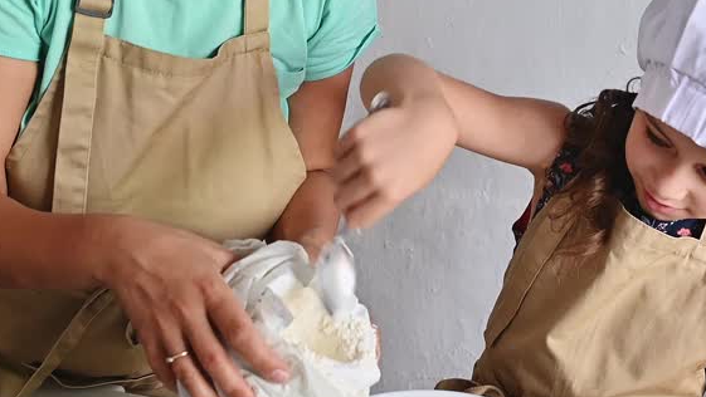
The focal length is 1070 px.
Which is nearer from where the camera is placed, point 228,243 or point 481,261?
point 228,243

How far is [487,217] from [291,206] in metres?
0.90

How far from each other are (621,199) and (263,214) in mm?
489

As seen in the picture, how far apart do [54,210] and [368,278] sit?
122 centimetres

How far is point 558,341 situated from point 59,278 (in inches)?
24.9

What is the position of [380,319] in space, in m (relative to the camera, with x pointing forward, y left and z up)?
(2.50, -0.06, -0.28)

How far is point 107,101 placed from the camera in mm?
1356

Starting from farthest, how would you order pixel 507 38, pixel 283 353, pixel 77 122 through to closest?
pixel 507 38 > pixel 77 122 > pixel 283 353

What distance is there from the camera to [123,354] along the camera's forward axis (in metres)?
1.43

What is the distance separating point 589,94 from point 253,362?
50.9 inches

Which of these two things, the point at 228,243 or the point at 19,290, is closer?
the point at 228,243

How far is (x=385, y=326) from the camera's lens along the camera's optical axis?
2498 mm

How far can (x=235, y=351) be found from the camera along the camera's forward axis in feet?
3.39

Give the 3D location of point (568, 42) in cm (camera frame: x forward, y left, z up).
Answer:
(210, -43, 31)

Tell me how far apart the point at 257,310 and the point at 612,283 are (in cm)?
57

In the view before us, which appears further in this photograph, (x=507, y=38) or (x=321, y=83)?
(x=507, y=38)

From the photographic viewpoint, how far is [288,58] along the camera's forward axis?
1496 millimetres

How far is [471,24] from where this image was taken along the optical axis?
7.17ft

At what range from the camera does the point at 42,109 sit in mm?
1322

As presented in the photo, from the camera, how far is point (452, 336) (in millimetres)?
2426

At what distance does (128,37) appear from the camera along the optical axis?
1.36m

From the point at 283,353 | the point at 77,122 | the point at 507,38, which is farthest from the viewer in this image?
the point at 507,38

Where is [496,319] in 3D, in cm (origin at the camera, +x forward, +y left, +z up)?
(156, -21, -17)
